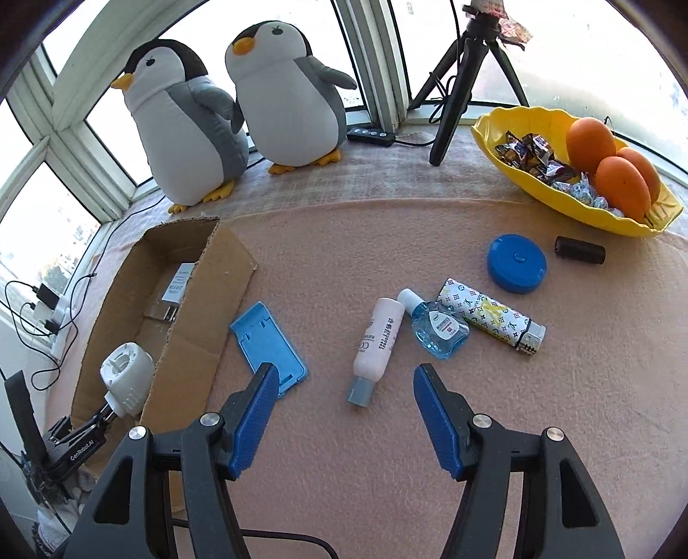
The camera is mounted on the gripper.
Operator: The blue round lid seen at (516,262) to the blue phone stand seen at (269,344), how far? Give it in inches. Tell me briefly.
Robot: ~7.8in
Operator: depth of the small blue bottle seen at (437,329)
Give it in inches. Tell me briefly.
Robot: Maybe 6.2in.
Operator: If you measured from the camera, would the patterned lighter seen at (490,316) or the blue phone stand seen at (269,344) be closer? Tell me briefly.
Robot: The patterned lighter is closest.
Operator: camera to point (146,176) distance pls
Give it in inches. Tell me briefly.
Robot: 19.5in, roughly.
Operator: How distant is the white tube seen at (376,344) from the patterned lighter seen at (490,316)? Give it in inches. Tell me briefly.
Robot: Around 3.1in, point to point.
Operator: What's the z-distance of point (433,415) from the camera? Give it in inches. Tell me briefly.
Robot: Its depth is about 3.4in.
